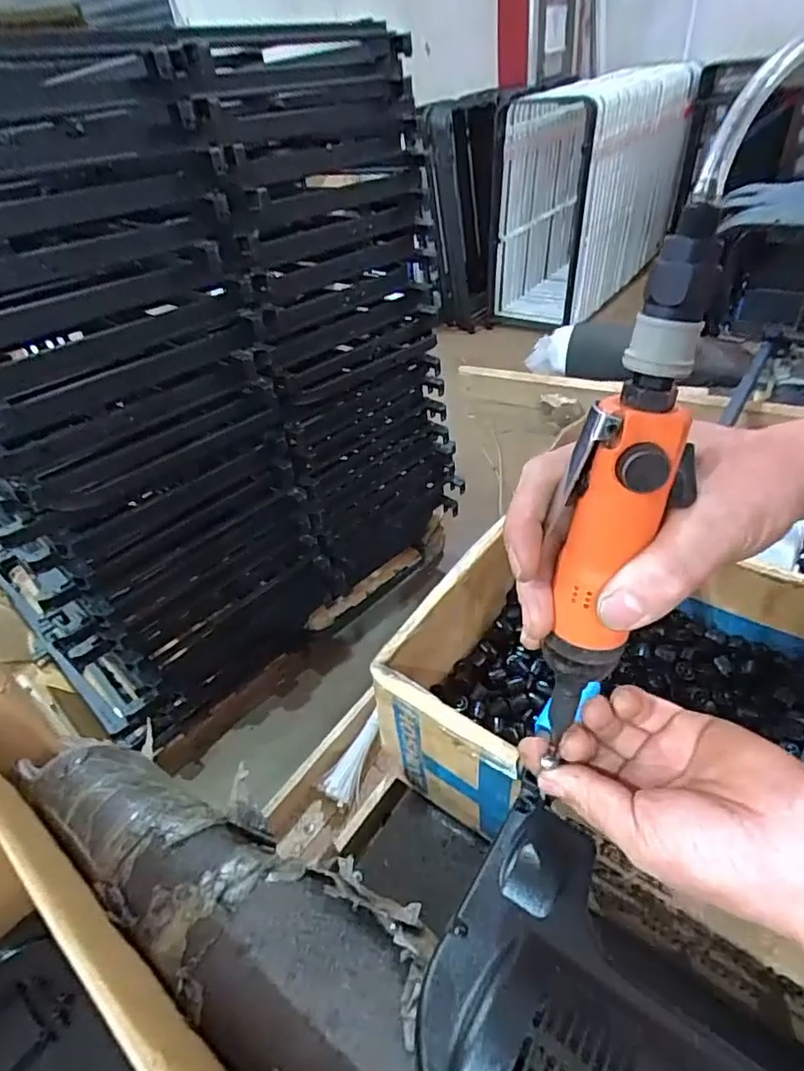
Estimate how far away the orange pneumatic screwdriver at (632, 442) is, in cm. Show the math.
Opposite edges: (708, 203), (554, 743)
Actual size parallel to the image plane ≈ 24.7 cm
Size in pixels = √((708 - 554)² + (743 - 203)²) = 562 px
Focal length ≈ 580 px
Distance from the camera = focal length · actual size / size in pixels = 580 · 24.7 / 562 = 25.5 cm
